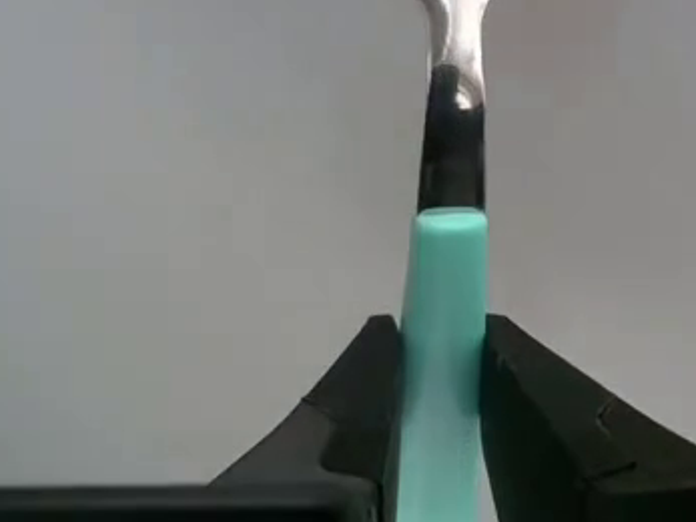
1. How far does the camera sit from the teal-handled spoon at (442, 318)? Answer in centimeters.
About 9.5 centimetres.
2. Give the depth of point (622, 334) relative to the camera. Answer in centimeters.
21.8 centimetres or so.
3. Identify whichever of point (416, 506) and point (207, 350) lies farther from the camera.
That's point (207, 350).
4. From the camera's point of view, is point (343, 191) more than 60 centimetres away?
no
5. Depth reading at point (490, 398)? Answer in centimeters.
9.1 centimetres or so.
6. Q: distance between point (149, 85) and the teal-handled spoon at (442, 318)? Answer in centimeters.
Around 19.6 centimetres.
